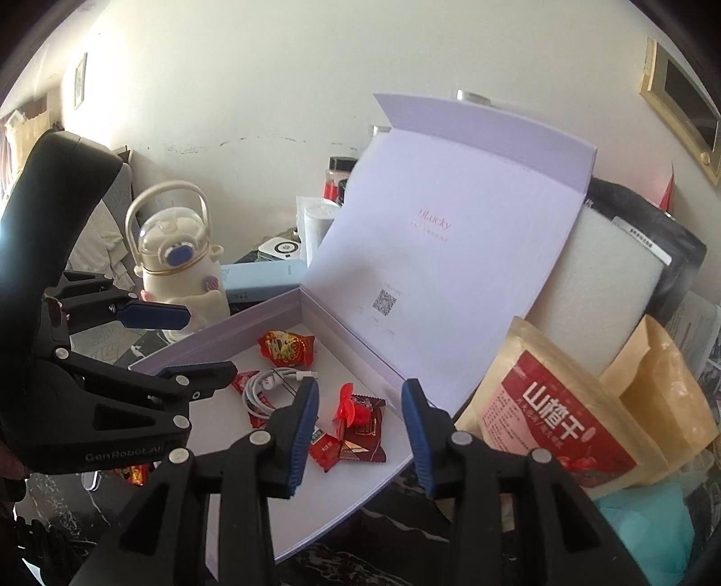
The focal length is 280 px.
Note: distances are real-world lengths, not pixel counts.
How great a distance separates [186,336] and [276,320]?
11.2 cm

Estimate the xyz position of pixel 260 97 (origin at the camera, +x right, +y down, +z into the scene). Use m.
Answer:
(-0.204, -0.446, 0.420)

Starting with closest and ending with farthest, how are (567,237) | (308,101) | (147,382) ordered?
(147,382)
(567,237)
(308,101)

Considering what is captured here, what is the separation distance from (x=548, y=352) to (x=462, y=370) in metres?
0.094

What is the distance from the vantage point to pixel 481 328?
205mm

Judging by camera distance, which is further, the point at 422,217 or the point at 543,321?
the point at 422,217

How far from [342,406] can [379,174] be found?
24.0 cm

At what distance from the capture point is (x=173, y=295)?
0.237 metres

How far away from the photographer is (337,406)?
0.273 meters

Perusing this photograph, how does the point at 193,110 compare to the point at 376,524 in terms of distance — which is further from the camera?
the point at 193,110

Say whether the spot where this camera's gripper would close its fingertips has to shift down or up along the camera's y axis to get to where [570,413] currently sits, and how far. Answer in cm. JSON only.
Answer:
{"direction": "down", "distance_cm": 1.9}

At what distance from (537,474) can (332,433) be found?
22.3 centimetres

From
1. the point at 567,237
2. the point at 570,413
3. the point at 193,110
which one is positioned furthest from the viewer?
the point at 193,110

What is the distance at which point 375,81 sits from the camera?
33.8cm

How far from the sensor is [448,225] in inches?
8.92

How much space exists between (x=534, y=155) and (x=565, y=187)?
38mm

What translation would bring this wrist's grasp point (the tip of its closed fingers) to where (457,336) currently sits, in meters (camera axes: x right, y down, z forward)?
(0.079, -0.017, 0.087)

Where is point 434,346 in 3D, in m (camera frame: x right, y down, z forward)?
(0.064, 0.029, 0.227)

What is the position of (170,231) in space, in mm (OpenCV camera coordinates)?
(-183, -78, 215)

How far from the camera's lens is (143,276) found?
0.240 meters

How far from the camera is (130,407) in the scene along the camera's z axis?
7.4 cm

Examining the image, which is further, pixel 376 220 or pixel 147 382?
pixel 376 220

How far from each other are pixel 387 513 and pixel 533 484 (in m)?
0.201

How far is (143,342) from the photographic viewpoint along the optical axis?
0.302 metres

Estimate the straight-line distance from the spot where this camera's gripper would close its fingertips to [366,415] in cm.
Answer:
12.2

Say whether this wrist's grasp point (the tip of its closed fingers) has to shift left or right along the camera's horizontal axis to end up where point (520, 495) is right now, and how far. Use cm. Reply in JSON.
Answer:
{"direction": "right", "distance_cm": 4.2}

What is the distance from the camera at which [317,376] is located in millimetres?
291
